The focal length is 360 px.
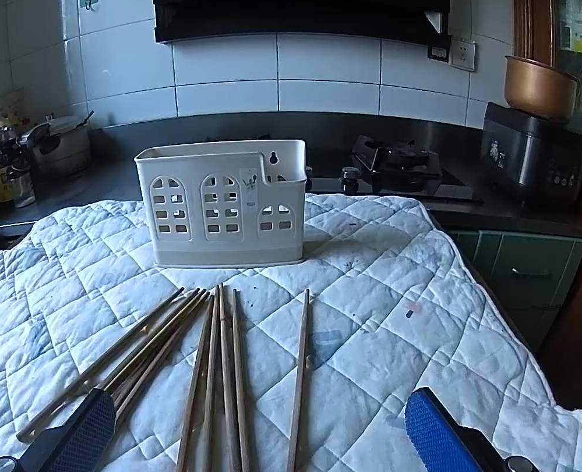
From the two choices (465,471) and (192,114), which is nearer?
(465,471)

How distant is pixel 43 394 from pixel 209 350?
0.162 m

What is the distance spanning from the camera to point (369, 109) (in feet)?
3.693

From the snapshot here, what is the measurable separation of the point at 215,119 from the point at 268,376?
98.0 centimetres

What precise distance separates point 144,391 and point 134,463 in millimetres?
70

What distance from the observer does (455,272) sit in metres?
0.434

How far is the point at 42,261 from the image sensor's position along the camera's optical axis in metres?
0.456

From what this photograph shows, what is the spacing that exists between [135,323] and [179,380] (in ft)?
0.324

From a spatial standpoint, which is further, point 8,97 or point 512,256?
point 8,97

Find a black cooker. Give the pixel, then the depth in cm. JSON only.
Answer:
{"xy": [532, 158], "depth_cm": 73.5}

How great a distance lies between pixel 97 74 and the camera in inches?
39.74

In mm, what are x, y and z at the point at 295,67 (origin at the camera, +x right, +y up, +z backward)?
(23, 540, -1058)

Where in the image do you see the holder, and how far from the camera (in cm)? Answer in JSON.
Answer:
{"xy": [224, 210], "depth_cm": 40.5}

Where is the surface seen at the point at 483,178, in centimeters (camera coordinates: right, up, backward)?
(57.1, 18.7, -95.3)

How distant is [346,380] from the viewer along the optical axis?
279 millimetres

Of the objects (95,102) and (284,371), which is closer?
(284,371)

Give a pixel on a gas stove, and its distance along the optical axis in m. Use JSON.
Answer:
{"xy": [398, 163], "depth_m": 0.897}

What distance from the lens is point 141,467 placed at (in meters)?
0.194

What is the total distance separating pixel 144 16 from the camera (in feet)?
3.091

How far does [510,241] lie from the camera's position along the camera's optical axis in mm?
729
